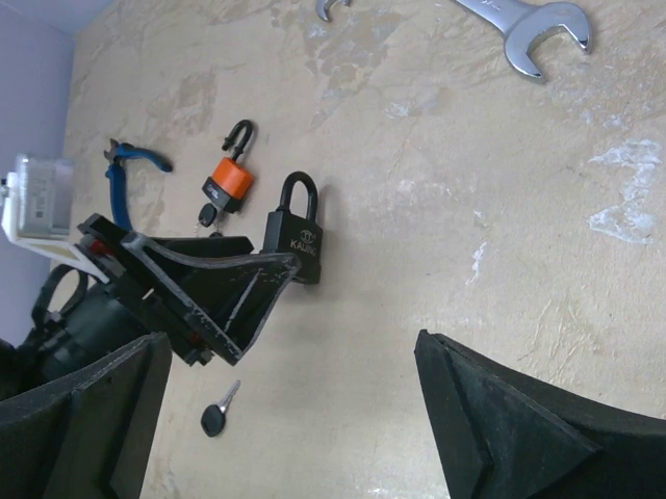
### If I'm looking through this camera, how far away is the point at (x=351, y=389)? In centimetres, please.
34.5

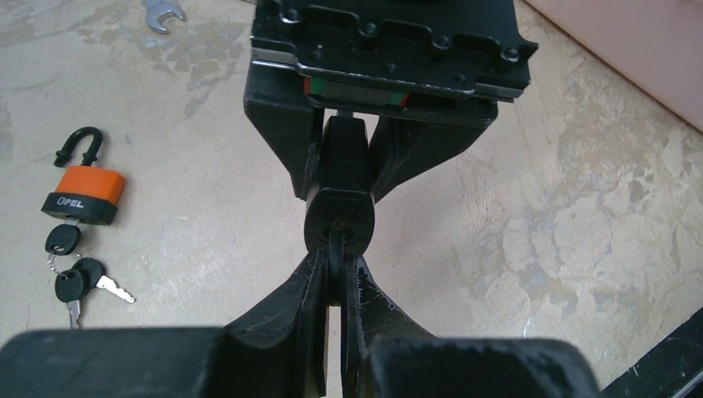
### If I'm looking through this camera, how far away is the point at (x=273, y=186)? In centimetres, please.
30.0

